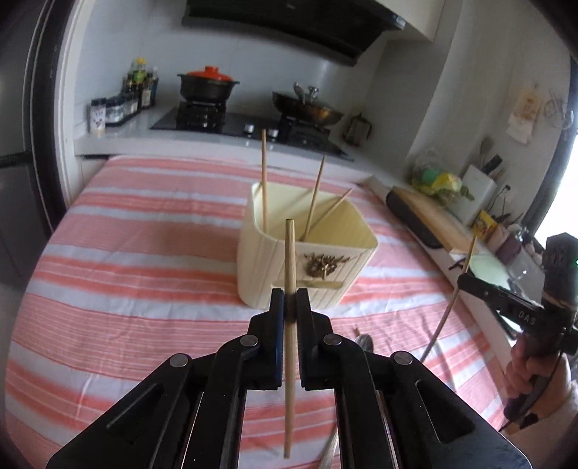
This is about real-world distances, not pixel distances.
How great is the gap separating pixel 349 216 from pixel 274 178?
0.344 meters

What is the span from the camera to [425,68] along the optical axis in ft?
2.309

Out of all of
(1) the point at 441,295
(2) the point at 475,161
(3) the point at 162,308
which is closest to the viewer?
(3) the point at 162,308

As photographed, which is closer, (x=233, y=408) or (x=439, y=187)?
(x=233, y=408)

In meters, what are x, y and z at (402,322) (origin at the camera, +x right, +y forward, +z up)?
(0.200, 0.347, -0.154)

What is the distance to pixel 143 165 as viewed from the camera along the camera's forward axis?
489 millimetres

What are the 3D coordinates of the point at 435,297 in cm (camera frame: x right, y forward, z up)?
(32.9, 42.3, -14.1)

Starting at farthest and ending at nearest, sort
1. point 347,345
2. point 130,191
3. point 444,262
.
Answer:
point 444,262 → point 130,191 → point 347,345

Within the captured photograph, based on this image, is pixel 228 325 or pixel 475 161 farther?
pixel 475 161

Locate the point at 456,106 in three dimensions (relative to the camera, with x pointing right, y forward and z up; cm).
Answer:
(78.6, 72.3, 60.1)

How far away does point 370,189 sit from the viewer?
2.624ft

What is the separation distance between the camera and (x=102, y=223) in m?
0.304

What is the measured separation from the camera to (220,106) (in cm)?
77.3

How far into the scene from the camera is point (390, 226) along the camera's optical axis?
2.025 feet

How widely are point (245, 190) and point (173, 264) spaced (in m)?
0.282

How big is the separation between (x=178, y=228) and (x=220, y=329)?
0.198 metres

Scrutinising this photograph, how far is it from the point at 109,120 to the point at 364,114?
1.249 m

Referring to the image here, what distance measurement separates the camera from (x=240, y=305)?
292 millimetres

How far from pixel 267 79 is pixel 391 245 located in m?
0.987

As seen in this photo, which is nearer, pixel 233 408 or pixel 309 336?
pixel 233 408

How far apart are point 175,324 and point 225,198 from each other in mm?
306

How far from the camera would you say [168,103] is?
88.8cm

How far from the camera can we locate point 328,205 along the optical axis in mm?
352
